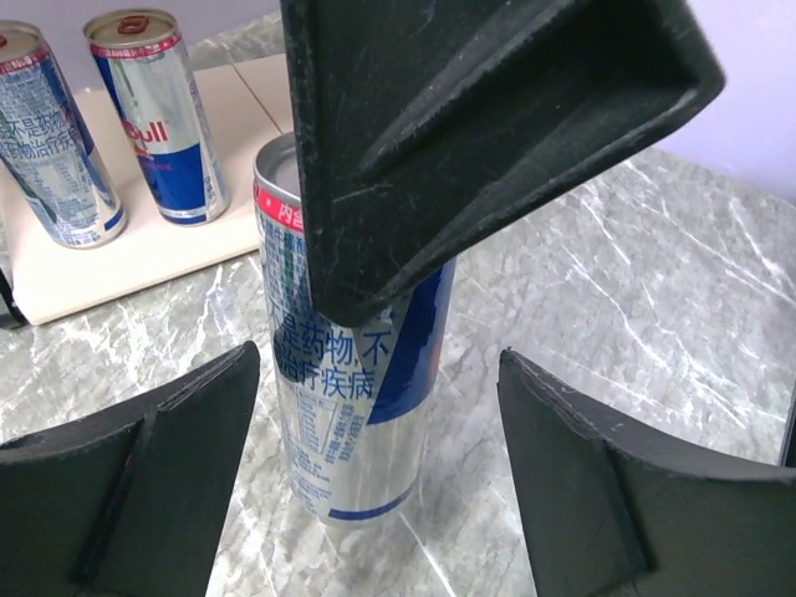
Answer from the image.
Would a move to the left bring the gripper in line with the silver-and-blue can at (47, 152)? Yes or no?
Yes.
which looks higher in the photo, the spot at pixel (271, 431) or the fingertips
The fingertips.
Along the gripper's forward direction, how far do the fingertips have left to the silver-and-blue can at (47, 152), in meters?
0.170 meters.
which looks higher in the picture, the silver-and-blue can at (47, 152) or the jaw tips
The silver-and-blue can at (47, 152).
